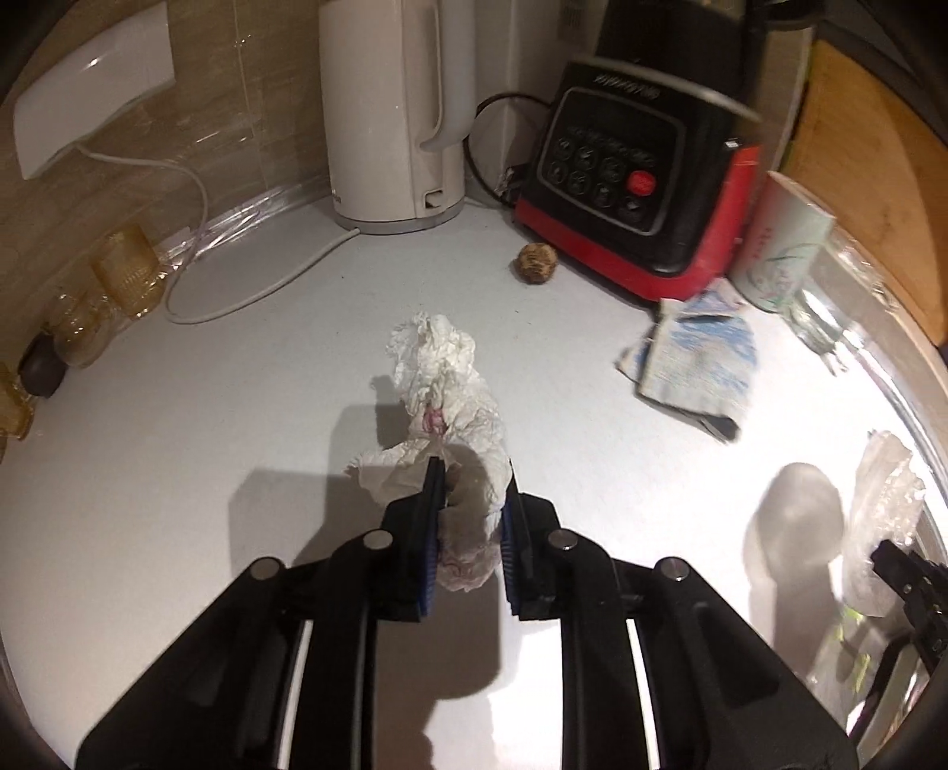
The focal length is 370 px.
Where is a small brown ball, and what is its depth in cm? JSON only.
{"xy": [537, 261], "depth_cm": 27.4}
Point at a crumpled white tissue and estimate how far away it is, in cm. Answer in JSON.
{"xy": [444, 379], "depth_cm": 14.9}
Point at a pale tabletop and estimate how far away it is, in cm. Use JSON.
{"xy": [177, 504], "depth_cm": 16.9}
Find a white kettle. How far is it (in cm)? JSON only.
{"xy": [390, 113], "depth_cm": 24.2}
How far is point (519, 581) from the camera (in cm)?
6.9
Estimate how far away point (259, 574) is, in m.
0.061
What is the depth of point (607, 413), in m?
0.218
